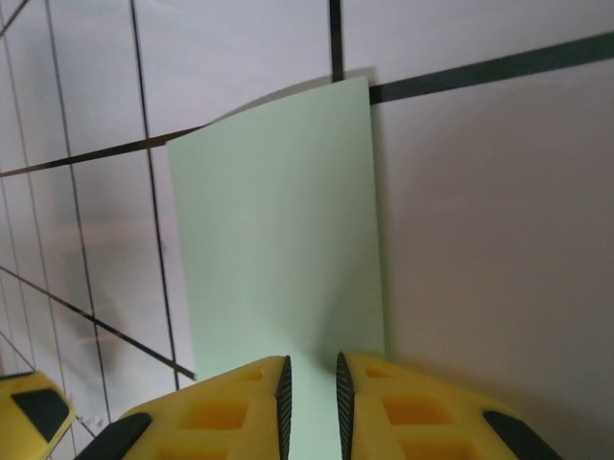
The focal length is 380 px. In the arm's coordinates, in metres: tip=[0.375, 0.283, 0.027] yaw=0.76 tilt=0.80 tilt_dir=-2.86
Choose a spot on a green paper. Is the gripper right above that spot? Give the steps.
Green paper: at (273, 182)
Where the gripper would land: (346, 355)
Error right in the picture ≈ -0.025 m
Error up in the picture ≈ 0.047 m
Picture right, in the arm's axes = (cos(yaw), sin(yaw)) = (cos(0.76), sin(0.76)) = (0.725, 0.689)
Picture up, in the arm's axes = (-sin(yaw), cos(yaw)) = (-0.689, 0.725)
Move = error right * picture right + error up * picture up = -0.025 * (0.725, 0.689) + 0.047 * (-0.689, 0.725) = (-0.051, 0.017) m
New position = tip + move = (0.375, 0.283) + (-0.051, 0.017) = (0.324, 0.300) m
Distance to move = sqrt((-0.051)^2 + 0.017^2) = 0.054 m
Lined up (within 0.02 m)? 0.054 >= 0.02, so no
